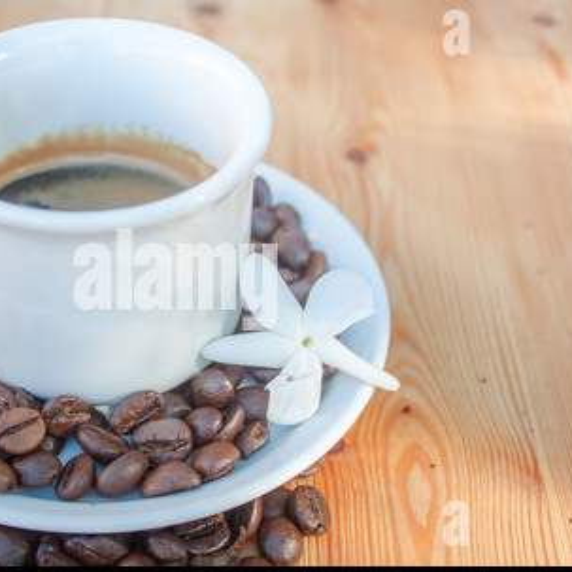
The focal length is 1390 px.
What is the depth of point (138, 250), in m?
0.256
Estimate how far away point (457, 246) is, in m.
0.356
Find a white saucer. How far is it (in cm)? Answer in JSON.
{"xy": [87, 510], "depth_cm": 26.3}
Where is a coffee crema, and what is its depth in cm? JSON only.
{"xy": [91, 172], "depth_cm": 31.7}
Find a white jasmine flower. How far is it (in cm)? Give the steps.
Position in the image: (299, 336)
Endpoints: (240, 284), (395, 389)
Span in pixels = √((395 − 240)² + (389 − 284)²) = 187 px
Actual span ≈ 3.9 cm
Distance from the camera = focal length × actual span / span in pixels = 1390 × 3.9 / 187 = 29.0 cm
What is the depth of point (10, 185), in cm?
31.0
